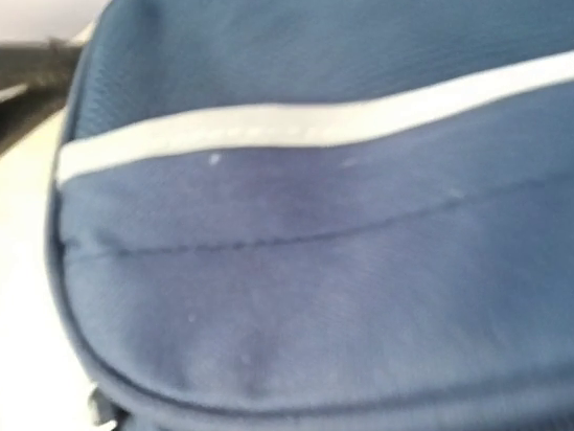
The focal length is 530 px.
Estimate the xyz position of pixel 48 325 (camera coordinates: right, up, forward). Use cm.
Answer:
(-17.9, -8.3, 37.4)

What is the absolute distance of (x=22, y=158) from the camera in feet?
1.645

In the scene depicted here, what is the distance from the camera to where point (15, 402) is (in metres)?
0.350

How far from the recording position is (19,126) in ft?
0.545

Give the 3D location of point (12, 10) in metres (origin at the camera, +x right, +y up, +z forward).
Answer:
(-0.324, 0.244, 0.566)

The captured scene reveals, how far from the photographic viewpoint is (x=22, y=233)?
1.445 feet

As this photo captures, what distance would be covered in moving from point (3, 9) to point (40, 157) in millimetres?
220

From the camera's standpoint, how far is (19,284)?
16.17 inches

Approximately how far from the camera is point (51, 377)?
1.147ft

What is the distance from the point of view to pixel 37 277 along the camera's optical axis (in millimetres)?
405

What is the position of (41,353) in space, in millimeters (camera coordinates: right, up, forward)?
(-181, -101, 364)

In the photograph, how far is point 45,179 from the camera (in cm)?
46.7

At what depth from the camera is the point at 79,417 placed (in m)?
0.324
